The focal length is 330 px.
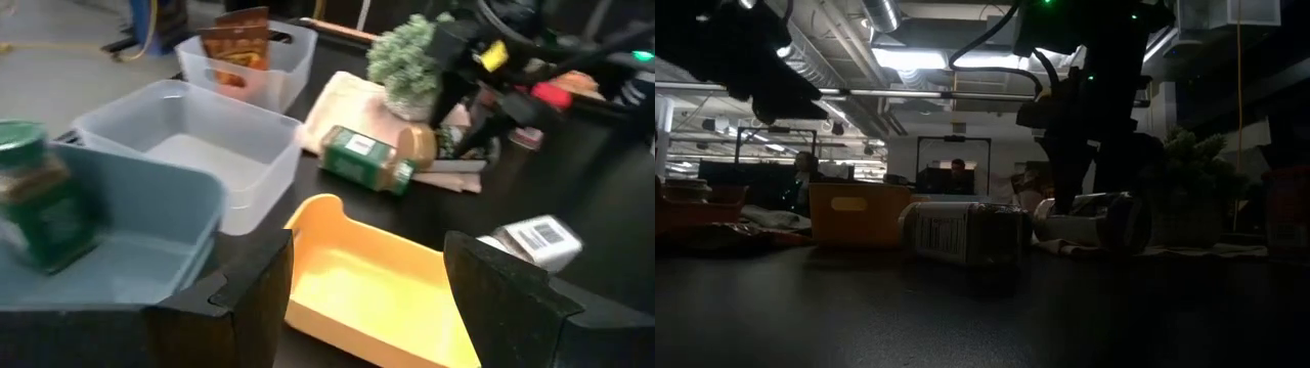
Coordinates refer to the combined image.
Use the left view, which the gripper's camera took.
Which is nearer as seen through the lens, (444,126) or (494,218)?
(494,218)

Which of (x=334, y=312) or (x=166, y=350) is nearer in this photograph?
(x=166, y=350)

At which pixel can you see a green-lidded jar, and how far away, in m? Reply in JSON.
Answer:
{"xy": [50, 208], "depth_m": 0.232}

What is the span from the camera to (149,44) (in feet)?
8.242

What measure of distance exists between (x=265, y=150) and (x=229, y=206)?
0.128 m

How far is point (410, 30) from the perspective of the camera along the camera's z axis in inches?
17.93

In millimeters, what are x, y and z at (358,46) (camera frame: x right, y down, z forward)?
(64, -323, 754)

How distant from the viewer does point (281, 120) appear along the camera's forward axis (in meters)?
0.355

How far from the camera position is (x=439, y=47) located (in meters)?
0.322

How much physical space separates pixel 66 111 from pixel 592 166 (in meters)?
2.323

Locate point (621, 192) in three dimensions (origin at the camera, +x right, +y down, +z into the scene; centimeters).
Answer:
(40.0, 0.7, 45.2)

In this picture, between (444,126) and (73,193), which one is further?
(444,126)

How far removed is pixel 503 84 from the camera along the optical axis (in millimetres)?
336

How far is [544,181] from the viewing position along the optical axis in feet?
1.473

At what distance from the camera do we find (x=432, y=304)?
28.0cm

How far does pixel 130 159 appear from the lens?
25.6cm

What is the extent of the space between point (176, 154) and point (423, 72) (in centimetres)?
32.8

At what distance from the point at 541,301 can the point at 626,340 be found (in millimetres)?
16
